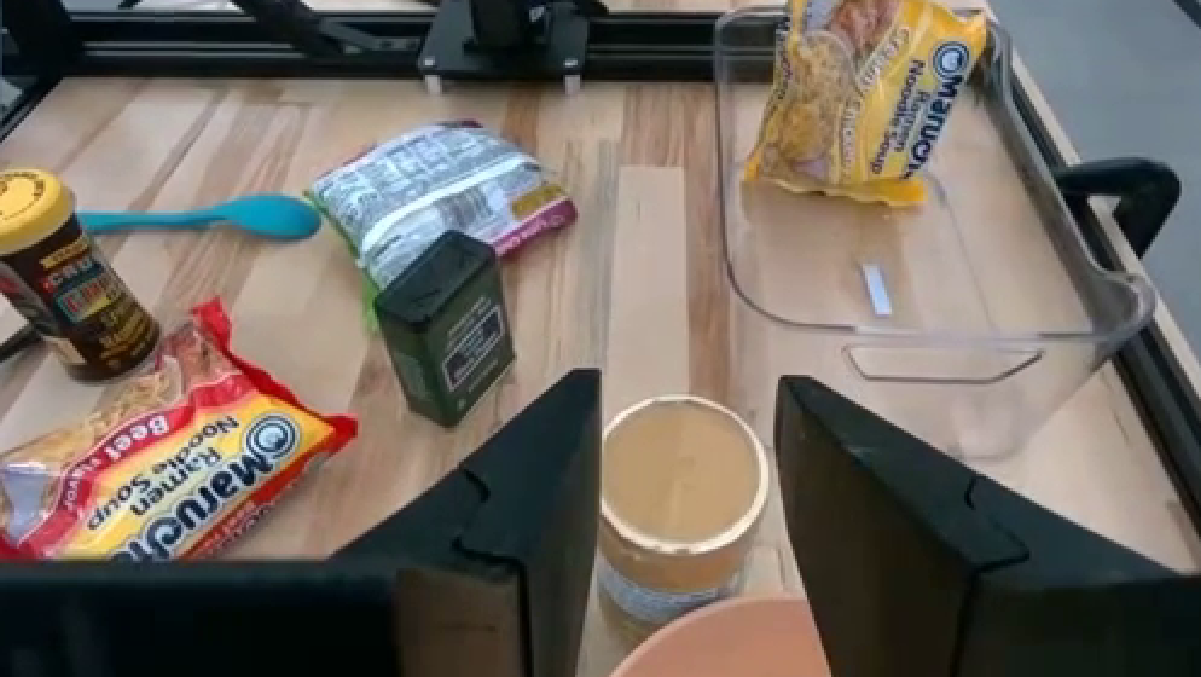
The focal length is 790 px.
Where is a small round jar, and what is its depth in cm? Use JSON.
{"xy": [680, 487], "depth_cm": 25.2}
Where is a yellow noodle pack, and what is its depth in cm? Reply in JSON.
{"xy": [861, 56], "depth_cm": 45.4}
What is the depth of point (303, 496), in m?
0.369
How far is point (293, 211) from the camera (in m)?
0.499
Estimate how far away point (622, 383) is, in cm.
41.4
